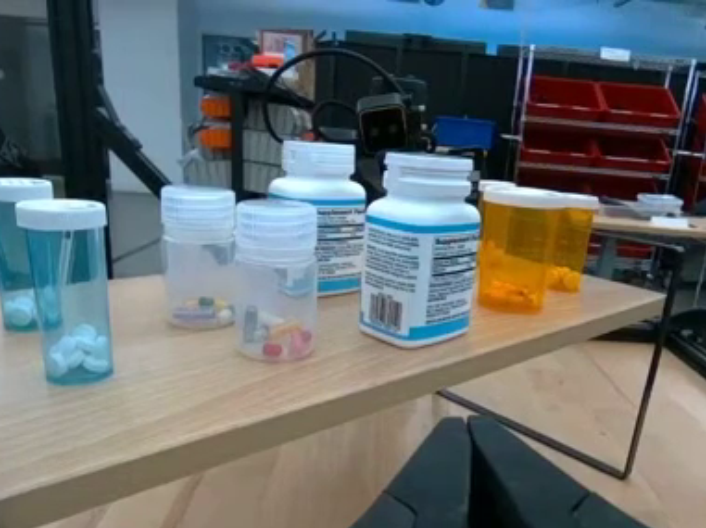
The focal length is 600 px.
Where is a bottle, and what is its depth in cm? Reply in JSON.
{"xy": [421, 223], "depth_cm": 24.8}
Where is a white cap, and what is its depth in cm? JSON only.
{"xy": [41, 213], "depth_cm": 18.7}
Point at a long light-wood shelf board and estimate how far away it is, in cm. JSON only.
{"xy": [193, 406], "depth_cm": 19.5}
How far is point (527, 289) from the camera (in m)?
0.332
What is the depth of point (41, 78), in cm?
421.8
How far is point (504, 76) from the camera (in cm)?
429.2
